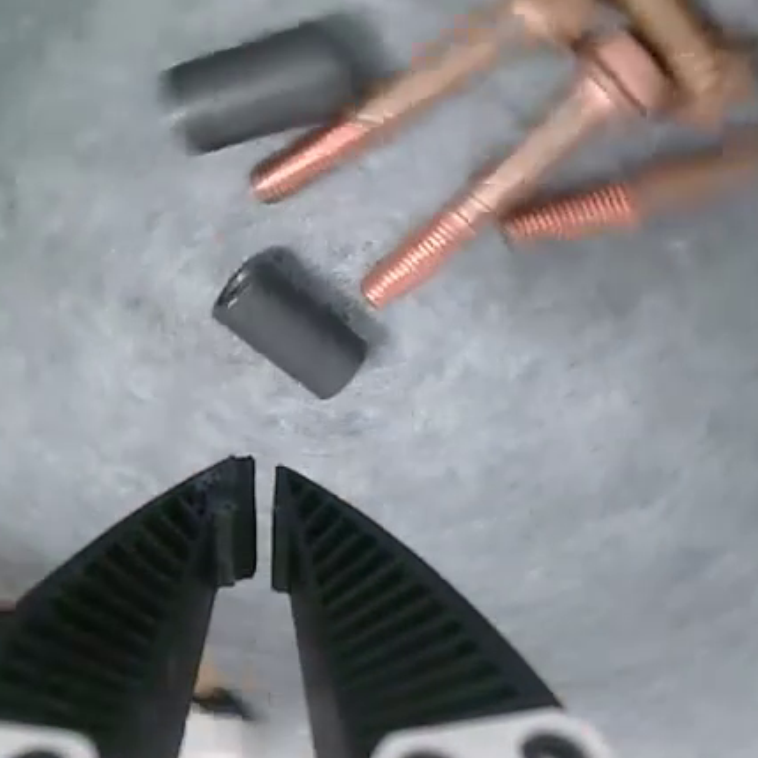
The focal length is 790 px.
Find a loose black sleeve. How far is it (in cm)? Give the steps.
Location: (295, 322)
Opposite edges: (263, 356), (321, 298)
Size in the image = √((321 - 263)² + (356 - 298)²) = 82 px
True size ≈ 1.9 cm
Depth = focal length · true size / size in the image = 790 · 1.9 / 82 = 18.3 cm
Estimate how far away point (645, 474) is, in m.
0.215
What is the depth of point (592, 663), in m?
0.256
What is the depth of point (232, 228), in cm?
18.4
